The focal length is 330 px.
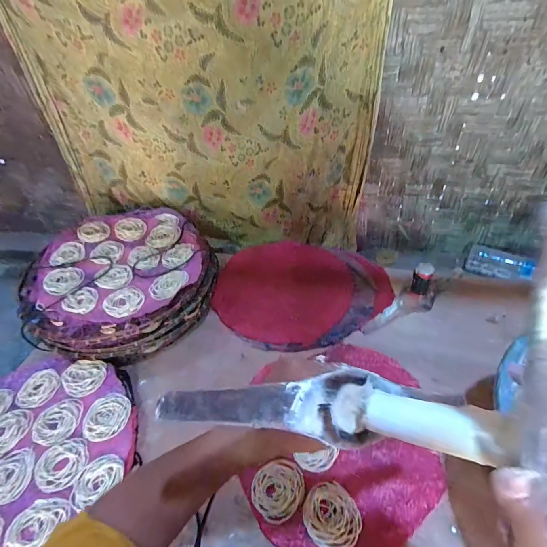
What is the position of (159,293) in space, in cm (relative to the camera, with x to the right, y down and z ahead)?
(-23.3, 4.0, 66.6)

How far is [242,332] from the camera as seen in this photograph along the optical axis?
2.360ft

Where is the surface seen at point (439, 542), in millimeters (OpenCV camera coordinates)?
(222, 360, 436)

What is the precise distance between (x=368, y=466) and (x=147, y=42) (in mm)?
887

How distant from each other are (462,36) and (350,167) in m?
0.33

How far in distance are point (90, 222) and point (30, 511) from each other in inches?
24.09

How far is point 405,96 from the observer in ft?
2.46

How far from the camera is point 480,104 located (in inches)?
28.77

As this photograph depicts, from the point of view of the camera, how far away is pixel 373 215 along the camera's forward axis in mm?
977

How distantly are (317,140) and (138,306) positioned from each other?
21.20 inches

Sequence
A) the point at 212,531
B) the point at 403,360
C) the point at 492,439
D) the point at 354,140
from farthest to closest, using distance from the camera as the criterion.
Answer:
1. the point at 354,140
2. the point at 403,360
3. the point at 212,531
4. the point at 492,439

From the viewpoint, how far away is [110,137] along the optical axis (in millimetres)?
837

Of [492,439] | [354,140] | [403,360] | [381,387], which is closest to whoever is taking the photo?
[492,439]

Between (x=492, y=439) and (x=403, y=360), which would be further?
(x=403, y=360)

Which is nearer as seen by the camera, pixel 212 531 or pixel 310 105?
pixel 212 531

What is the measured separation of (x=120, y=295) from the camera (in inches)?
26.20

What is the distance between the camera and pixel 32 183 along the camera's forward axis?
1196 millimetres

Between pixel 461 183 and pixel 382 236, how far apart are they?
251 mm

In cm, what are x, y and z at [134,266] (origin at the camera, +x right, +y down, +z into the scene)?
(-31.5, -1.7, 73.6)

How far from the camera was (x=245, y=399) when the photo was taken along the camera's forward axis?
0.24 metres

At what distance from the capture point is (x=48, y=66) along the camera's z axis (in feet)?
2.47

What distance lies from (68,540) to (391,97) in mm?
921

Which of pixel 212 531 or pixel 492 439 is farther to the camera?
pixel 212 531
